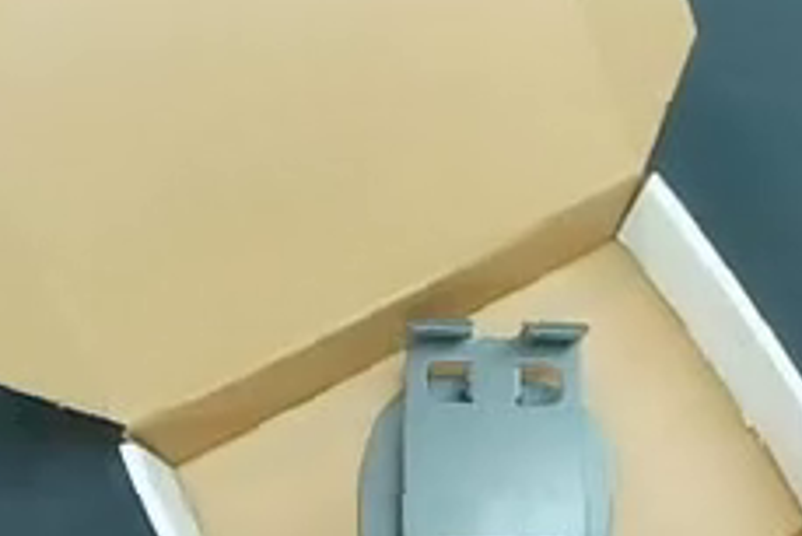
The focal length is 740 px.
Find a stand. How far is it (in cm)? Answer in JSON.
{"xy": [492, 488], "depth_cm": 22.0}
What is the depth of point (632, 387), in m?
0.254
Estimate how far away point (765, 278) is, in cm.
27.6
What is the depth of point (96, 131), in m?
0.194
